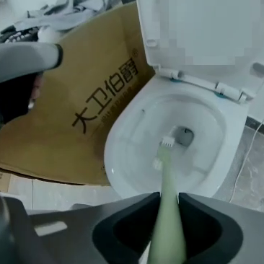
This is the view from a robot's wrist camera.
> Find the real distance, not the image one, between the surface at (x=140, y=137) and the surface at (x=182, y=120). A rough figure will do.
0.19 metres
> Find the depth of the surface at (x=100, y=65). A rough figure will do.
0.35 metres
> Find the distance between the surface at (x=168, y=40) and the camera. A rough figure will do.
0.24 metres
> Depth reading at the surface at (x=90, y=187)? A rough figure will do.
0.77 metres
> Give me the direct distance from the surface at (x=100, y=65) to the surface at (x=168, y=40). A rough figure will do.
0.23 metres
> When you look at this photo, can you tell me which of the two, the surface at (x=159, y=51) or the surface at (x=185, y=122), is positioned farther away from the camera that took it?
the surface at (x=185, y=122)
